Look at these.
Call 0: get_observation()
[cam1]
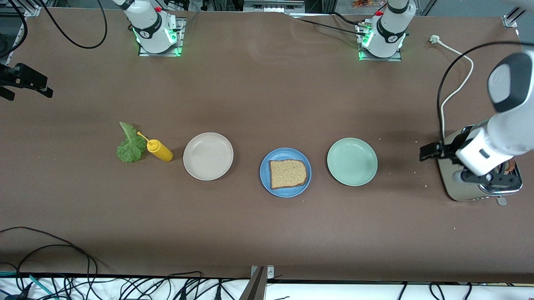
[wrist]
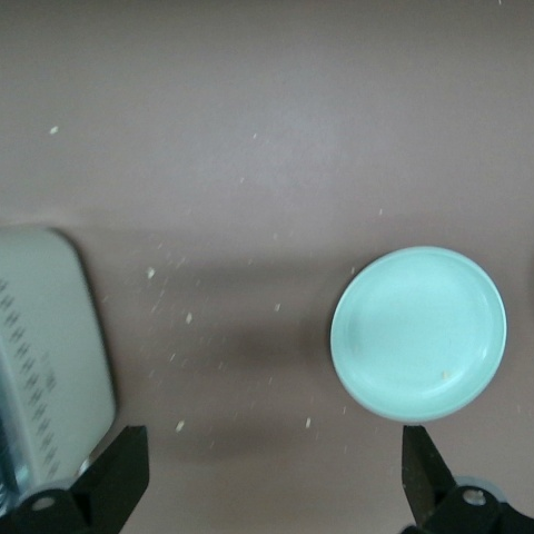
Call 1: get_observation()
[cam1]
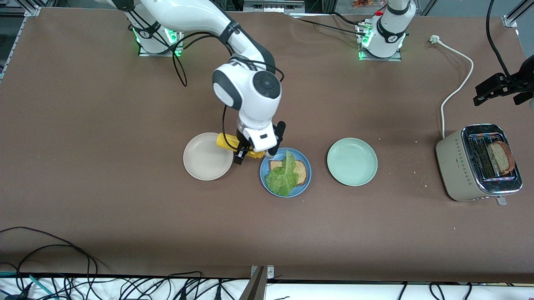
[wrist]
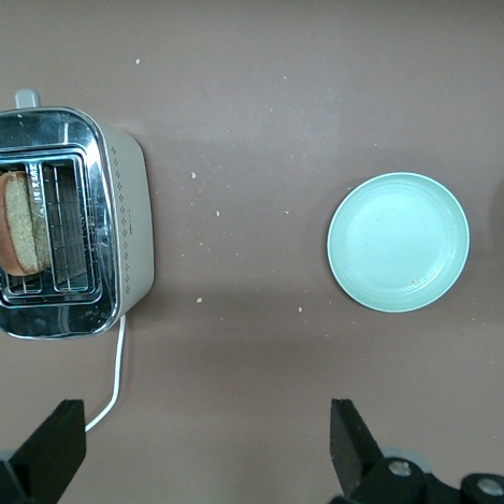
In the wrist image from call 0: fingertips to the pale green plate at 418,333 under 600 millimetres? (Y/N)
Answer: Y
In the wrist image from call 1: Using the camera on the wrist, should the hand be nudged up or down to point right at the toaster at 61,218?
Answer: Looks like up.
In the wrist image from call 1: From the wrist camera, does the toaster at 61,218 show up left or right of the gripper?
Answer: Left, as far as I can tell.
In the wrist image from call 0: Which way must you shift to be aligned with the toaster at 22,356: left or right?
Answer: Looks like left.
